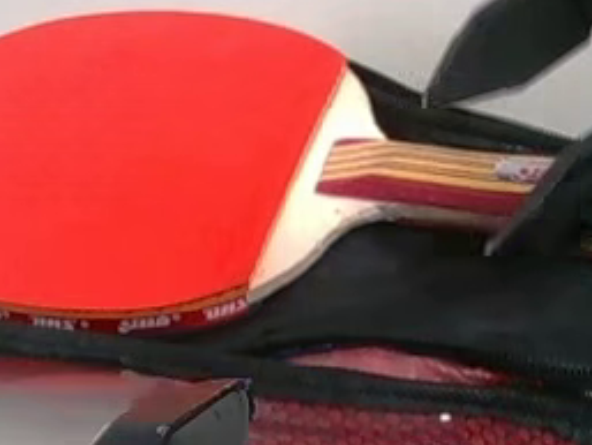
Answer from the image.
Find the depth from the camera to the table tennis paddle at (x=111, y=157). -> 30.4 cm
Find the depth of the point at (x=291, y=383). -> 22.7 cm
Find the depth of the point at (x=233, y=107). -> 31.7 cm
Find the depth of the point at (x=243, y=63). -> 33.3 cm
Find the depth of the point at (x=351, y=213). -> 28.2 cm
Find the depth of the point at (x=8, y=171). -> 30.2 cm
